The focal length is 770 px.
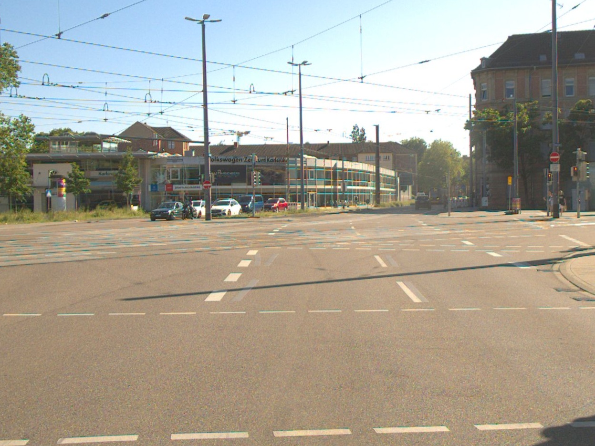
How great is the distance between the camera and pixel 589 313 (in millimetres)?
10812

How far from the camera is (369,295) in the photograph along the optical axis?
41.9 feet

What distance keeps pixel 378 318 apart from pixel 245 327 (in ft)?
6.10

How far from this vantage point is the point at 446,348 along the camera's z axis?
8153 mm

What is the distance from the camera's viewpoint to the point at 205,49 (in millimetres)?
54942

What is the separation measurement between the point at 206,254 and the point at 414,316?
11148 mm

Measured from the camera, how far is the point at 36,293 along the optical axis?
43.5 ft

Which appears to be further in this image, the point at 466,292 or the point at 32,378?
the point at 466,292

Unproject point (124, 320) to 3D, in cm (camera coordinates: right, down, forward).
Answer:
(-225, 121, 1017)

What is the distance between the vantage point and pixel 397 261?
1905cm

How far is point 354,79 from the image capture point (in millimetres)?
28673

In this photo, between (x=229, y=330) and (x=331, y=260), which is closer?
(x=229, y=330)

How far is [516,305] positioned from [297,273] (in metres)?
5.88

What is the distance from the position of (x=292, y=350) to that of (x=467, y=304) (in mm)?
4552

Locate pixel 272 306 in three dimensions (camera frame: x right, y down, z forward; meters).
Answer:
(-0.37, 1.18, 11.51)

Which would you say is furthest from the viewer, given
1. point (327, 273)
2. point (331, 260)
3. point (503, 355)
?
point (331, 260)

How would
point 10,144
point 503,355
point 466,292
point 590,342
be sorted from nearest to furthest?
point 503,355, point 590,342, point 466,292, point 10,144

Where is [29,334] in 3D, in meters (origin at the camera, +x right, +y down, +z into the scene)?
(-3.14, 1.24, 9.17)

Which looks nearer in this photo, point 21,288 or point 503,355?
point 503,355

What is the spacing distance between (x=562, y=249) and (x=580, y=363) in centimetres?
1599

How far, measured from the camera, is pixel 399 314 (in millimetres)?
10803

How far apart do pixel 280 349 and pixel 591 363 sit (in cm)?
313

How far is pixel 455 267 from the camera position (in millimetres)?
17709
